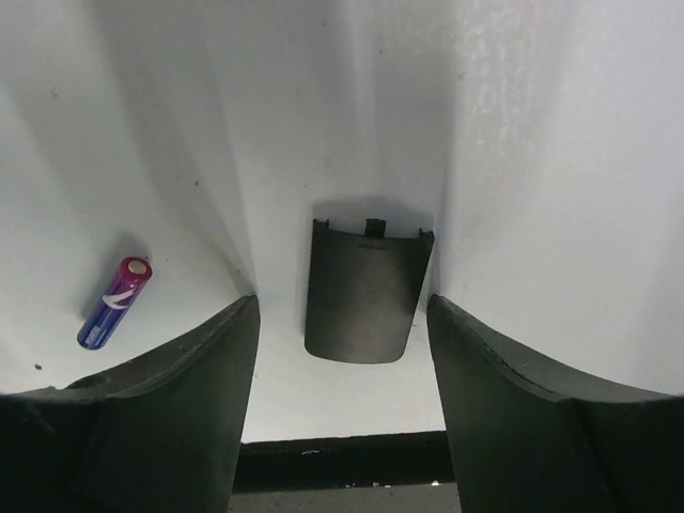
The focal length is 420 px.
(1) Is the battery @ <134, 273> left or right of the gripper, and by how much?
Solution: left 2.7 in
